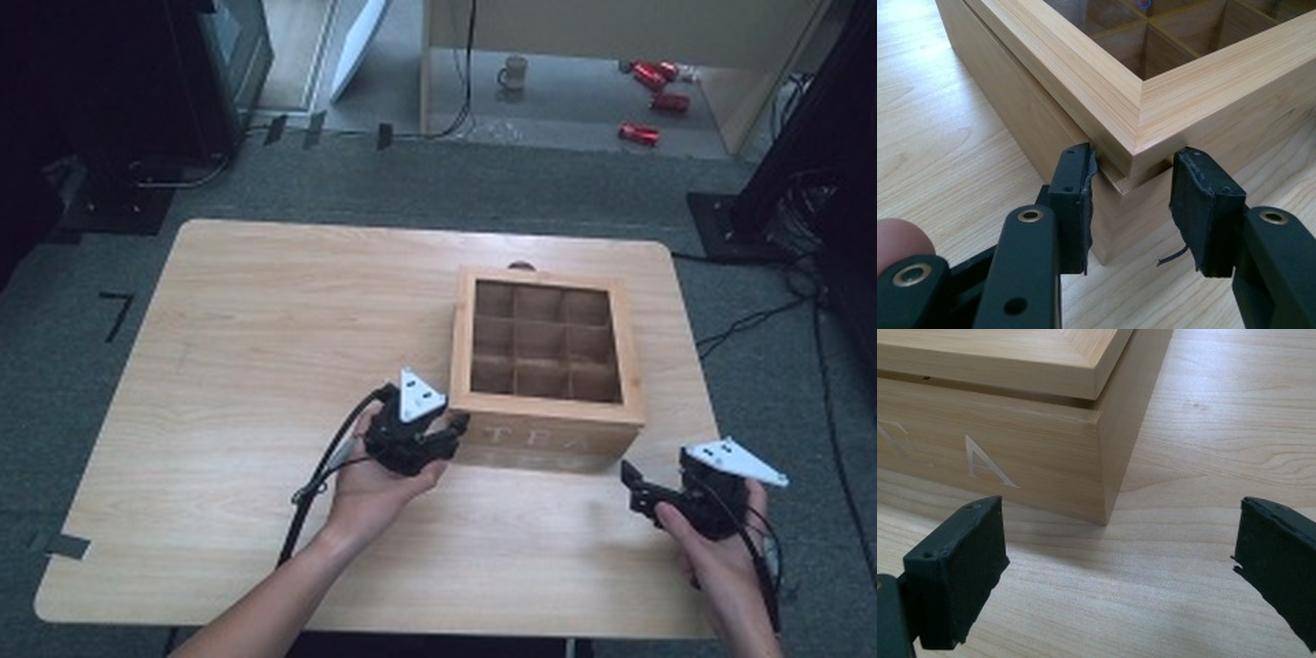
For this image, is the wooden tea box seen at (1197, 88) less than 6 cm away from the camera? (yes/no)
No
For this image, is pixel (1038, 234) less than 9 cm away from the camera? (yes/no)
Yes
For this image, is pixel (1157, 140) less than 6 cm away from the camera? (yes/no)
No
